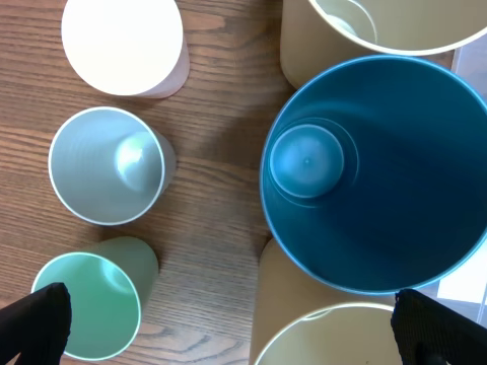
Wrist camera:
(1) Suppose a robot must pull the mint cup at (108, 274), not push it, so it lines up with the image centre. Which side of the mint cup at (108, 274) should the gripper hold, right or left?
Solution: right
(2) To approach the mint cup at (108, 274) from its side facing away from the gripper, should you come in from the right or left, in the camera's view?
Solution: left
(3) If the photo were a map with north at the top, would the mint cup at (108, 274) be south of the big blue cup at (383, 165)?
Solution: yes
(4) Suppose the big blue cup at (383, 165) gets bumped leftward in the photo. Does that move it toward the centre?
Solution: yes
